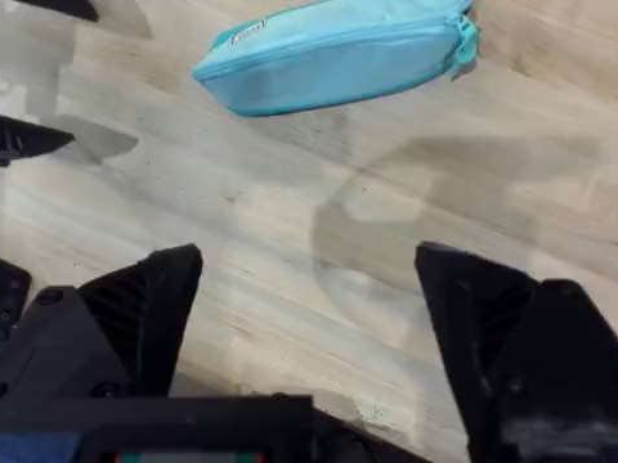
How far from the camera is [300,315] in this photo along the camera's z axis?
1.583ft

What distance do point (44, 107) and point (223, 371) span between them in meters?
0.337

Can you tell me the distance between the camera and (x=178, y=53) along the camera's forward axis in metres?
0.460

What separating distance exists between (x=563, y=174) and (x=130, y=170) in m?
0.418

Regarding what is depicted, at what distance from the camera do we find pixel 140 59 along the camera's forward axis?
466 mm

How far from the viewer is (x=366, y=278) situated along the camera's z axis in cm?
46.6

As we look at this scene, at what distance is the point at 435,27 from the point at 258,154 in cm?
20.2

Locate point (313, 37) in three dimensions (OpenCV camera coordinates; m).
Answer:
(0.003, -0.146, 0.351)

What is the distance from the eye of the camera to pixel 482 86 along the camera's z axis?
1.388ft

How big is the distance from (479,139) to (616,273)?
174 millimetres

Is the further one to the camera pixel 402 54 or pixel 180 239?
pixel 180 239

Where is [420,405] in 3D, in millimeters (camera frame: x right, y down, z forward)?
(112, 176, 478)

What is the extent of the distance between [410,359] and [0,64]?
52.3cm

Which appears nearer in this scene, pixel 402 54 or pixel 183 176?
pixel 402 54

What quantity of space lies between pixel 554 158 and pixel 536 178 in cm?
2.2

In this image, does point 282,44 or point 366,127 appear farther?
point 366,127

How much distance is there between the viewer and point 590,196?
424mm

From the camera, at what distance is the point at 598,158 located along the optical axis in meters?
0.418

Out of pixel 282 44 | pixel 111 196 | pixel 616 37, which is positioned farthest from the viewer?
pixel 111 196

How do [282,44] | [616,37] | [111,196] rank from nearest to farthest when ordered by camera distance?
1. [282,44]
2. [616,37]
3. [111,196]

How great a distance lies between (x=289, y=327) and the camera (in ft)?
1.596

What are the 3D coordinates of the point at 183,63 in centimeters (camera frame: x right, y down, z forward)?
(-12.4, -16.6, 46.1)

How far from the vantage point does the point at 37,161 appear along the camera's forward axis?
50.1cm
